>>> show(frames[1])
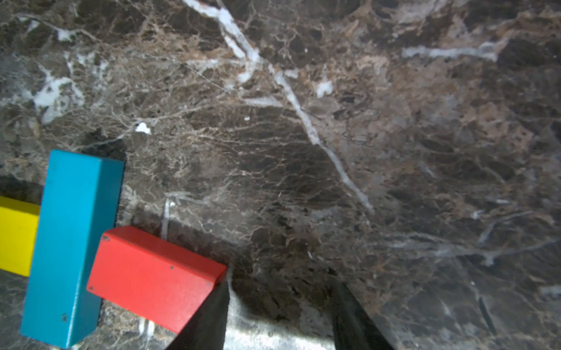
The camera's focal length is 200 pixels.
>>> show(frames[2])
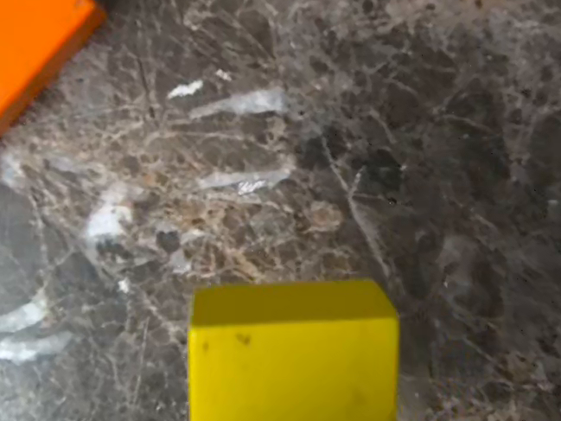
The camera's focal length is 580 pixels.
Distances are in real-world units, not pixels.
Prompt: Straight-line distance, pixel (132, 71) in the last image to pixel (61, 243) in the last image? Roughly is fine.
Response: 4 cm

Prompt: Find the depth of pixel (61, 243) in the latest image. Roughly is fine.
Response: 14 cm

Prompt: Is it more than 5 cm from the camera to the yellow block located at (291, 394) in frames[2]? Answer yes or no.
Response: Yes

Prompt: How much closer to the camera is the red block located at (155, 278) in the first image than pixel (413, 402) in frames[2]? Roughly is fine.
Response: 7 cm

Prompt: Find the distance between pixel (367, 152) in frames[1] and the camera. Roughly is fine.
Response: 10 cm

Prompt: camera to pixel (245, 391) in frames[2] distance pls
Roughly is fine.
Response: 8 cm

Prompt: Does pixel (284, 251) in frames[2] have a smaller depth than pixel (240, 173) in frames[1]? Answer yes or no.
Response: No

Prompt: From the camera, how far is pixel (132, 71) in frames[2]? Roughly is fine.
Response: 14 cm

